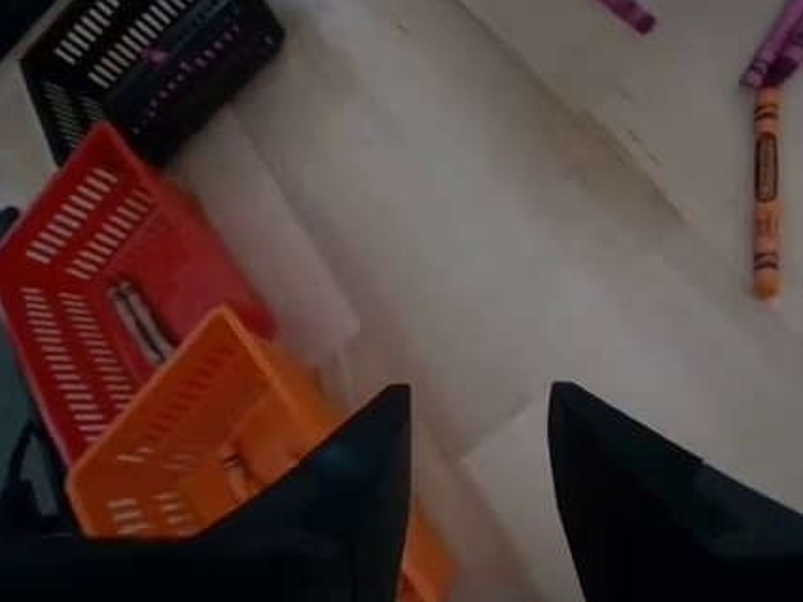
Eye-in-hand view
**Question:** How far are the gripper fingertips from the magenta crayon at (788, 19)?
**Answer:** 234 millimeters.

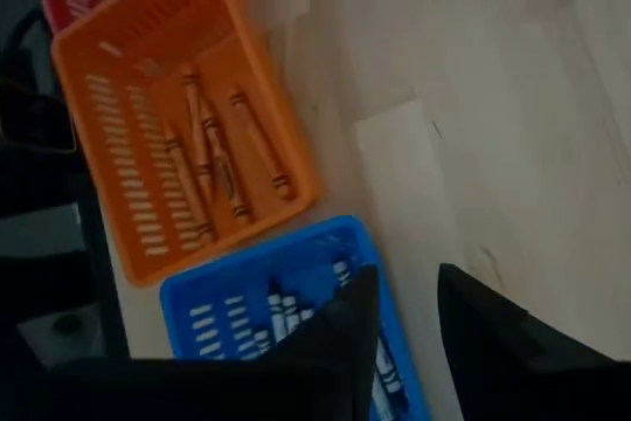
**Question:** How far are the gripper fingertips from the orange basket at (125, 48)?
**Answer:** 235 millimeters.

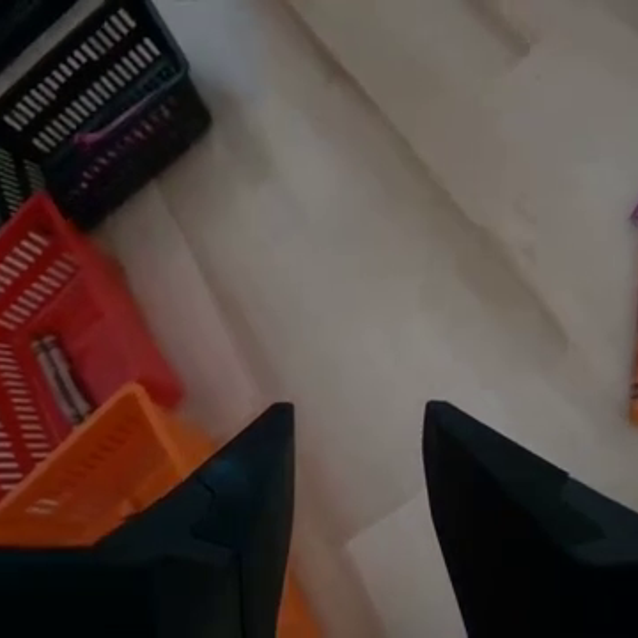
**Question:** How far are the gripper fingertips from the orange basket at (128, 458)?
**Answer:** 218 millimeters.

